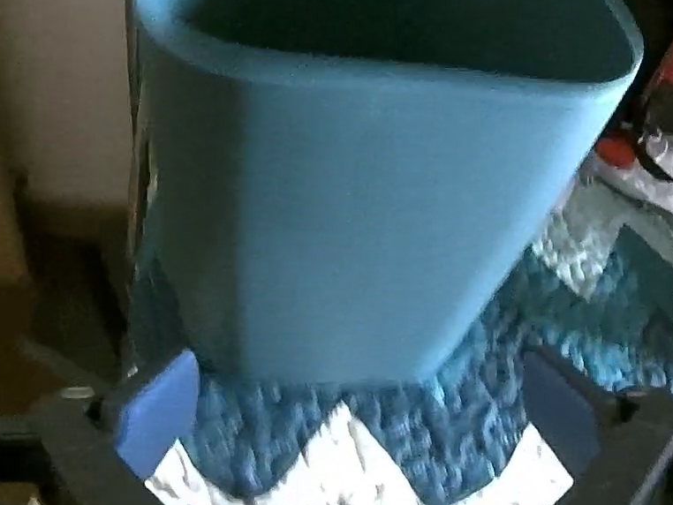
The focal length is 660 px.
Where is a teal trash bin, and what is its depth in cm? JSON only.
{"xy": [413, 98], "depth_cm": 23.0}
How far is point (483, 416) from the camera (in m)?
0.457
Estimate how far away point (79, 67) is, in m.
0.756
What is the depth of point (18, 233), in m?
0.850
